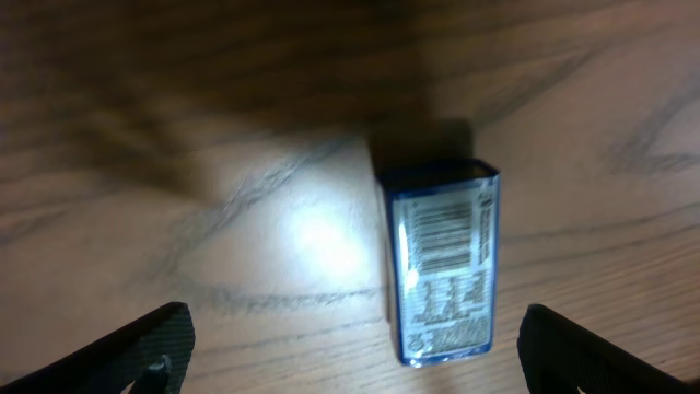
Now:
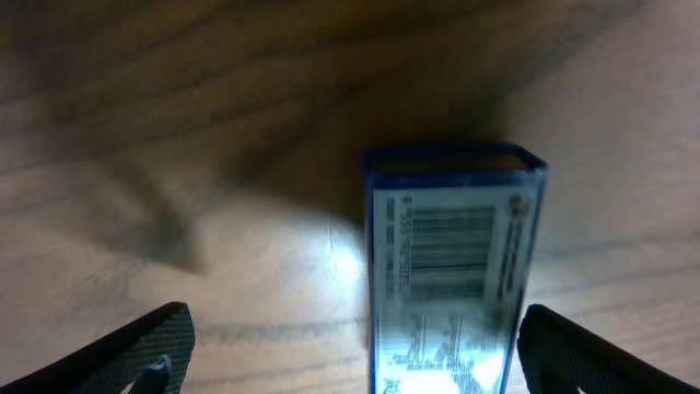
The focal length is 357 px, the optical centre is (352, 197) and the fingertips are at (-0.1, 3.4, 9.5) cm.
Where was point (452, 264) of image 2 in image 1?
[447, 243]
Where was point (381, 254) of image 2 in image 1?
[402, 242]
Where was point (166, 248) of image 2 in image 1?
[216, 232]
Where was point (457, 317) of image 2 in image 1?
[455, 281]
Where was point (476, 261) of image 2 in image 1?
[462, 239]
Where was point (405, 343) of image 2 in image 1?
[421, 304]
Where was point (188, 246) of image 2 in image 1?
[235, 230]
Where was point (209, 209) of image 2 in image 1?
[258, 199]
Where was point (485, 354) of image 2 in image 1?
[476, 303]
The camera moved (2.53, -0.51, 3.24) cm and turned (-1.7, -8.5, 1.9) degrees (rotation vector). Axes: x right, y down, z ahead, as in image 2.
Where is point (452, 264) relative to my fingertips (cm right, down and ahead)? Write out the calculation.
In image 1: (447, 243)
Lens distortion: small
Without the rotation = (447, 243) rotated by (1.7, 8.5, -1.9) degrees = (507, 230)
Disparity in x = 507 - 452 = 55 px
Pixels from centre = 507 - 352 = 155 px
Depth = (focal length * move right - pixels from centre * move ahead) / disparity = (357 * 2.53 - 155 * 3.24) / 55 = (903.21 - 502.2) / 55 = 401.01 / 55 = 7.3 cm
Right of the camera = (x - centre x) * depth / focal length = (452 - 352) * 7.3 / 357 = 2.0 cm
Down from the camera = (y - centre y) * depth / focal length = (264 - 197) * 7.3 / 357 = 1.4 cm
From the fingertips = (right, down, depth) - fingertips = (2.0, 1.4, 7.3) - (-0.1, 3.4, 9.5) = (2.1, -2.0, -2.2) cm
Between the fingers? no
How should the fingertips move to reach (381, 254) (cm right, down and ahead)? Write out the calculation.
In image 1: (402, 242)
Lens distortion: small
Without the rotation = (402, 242) rotated by (1.7, 8.5, -1.9) degrees = (459, 230)
Disparity in x = 459 - 381 = 78 px
Pixels from centre = 459 - 352 = 107 px
Depth = (focal length * move right - pixels from centre * move ahead) / disparity = (357 * 2.53 - 107 * 3.24) / 78 = (903.21 - 346.68) / 78 = 556.53 / 78 = 7.1 cm
Right of the camera = (x - centre x) * depth / focal length = (381 - 352) * 7.1 / 357 = 0.6 cm
Down from the camera = (y - centre y) * depth / focal length = (254 - 197) * 7.1 / 357 = 1.1 cm
From the fingertips = (right, down, depth) - fingertips = (0.6, 1.1, 7.1) - (-0.1, 3.4, 9.5) = (0.7, -2.3, -2.4) cm
Between the fingers? no
